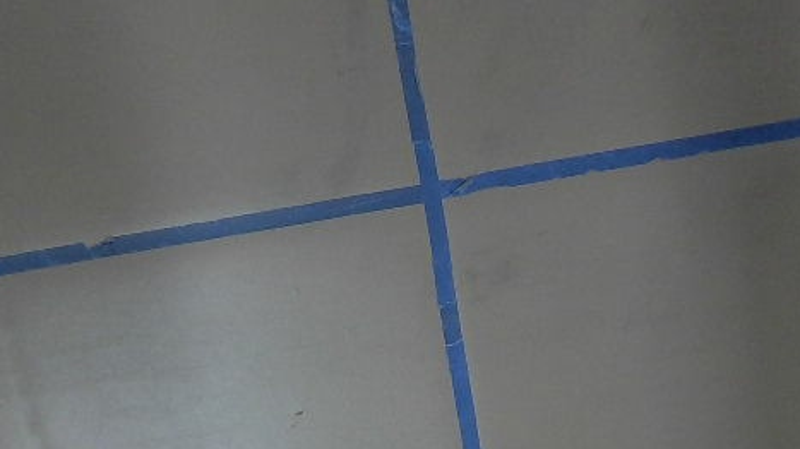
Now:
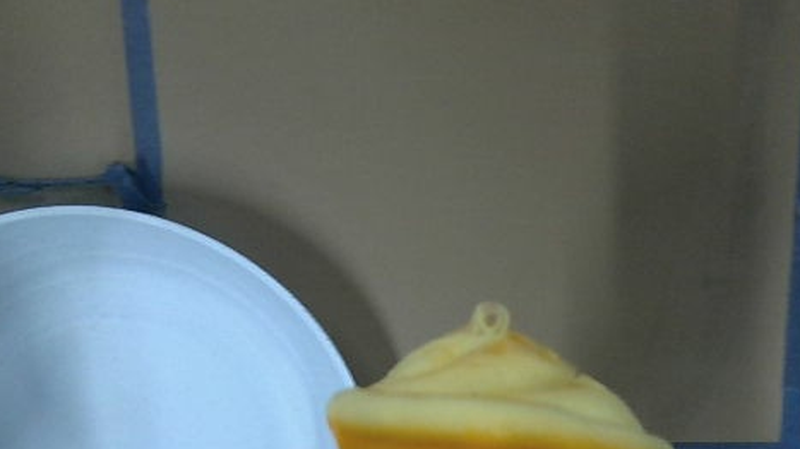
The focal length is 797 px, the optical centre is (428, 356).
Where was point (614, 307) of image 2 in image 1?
[278, 100]
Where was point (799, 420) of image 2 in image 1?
[430, 165]
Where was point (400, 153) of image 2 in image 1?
[103, 10]
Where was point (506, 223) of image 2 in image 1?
[188, 49]
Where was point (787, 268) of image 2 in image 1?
[393, 51]
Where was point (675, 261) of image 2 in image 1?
[313, 59]
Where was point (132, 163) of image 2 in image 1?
out of view
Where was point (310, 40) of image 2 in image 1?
out of view
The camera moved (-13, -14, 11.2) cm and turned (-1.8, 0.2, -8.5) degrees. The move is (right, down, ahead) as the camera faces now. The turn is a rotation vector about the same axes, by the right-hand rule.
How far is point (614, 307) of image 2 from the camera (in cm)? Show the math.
In image 1: (278, 100)
Lens distortion: small
With the camera's turn undone = (278, 100) rotated by (1.8, -0.2, 8.5) degrees = (315, 52)
Disparity in x = 315 - 614 = -299 px
Pixels from centre = 315 - 428 = -113 px
Depth = (focal length × move right - pixels from centre × move ahead) / disparity = (797 × (-13) - (-113) × 11.2) / (-299) = (-10361 - (-1265.6)) / (-299) = -9095.4 / (-299) = 30.4 cm
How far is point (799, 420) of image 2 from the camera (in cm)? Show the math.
In image 1: (430, 165)
Lens distortion: small
With the camera's turn undone = (430, 165) rotated by (1.8, -0.2, 8.5) degrees = (458, 141)
Disparity in x = 458 - 799 = -341 px
Pixels from centre = 458 - 428 = 30 px
Depth = (focal length × move right - pixels from centre × move ahead) / disparity = (797 × (-13) - 30 × 11.2) / (-341) = (-10361 - 336) / (-341) = -10697 / (-341) = 31.4 cm
